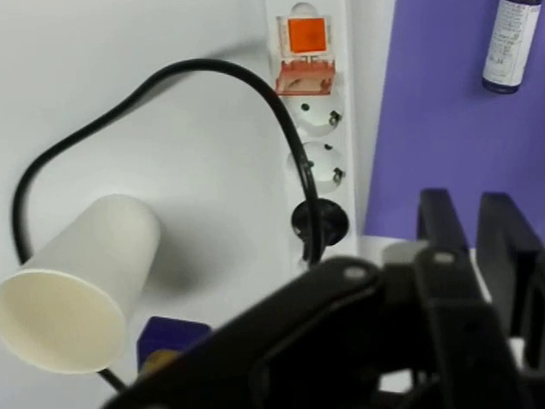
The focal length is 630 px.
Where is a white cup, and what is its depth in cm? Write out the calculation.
Location: (66, 300)
Edge pixels: (48, 243), (127, 333)
Span in the image = √((127 − 48)² + (333 − 243)²) = 120 px
Actual span ≈ 8.2 cm
Depth = focal length × actual span ÷ span in the image = 630 × 8.2 ÷ 120 = 43.0 cm
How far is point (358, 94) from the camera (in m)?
0.425
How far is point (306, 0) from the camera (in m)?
0.357
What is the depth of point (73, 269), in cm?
39.7
